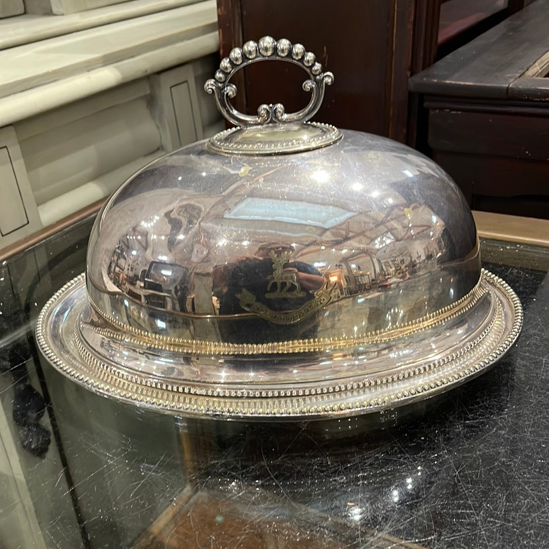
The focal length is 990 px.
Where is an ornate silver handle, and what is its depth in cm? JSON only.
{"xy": [262, 55], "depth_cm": 94.0}
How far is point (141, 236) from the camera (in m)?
0.896
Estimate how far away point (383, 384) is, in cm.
85.0
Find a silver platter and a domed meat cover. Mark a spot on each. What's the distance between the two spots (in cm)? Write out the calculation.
Silver platter: at (277, 385), depth ≈ 85.4 cm
Domed meat cover: at (280, 273), depth ≈ 84.9 cm
Offset across the image ≈ 9.5 cm
Depth offset = 85.4 - 84.9 = 0.5 cm
Distance = √(offset across the image² + depth offset²) = √(9.5² + 0.5²) = 9.5 cm
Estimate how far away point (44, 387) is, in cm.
96.1
